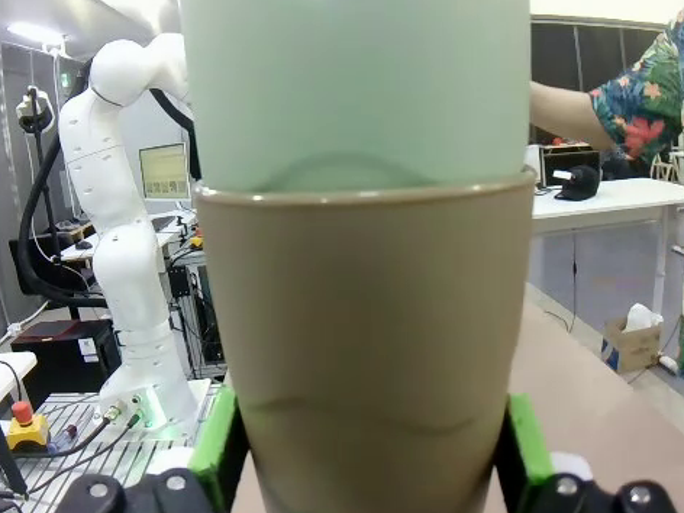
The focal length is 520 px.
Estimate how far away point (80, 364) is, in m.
2.04
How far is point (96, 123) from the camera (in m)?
0.80
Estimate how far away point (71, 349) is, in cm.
202.9
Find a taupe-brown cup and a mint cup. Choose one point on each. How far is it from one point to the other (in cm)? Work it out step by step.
Taupe-brown cup: pixel (368, 306), depth ≈ 8.9 cm
Mint cup: pixel (358, 45), depth ≈ 7.8 cm
Difference across the image ≈ 4.2 cm
Depth difference = 8.9 - 7.8 = 1.1 cm
Distance = sqrt(difference across the image^2 + depth difference^2) = sqrt(4.2^2 + 1.1^2) = 4.3 cm
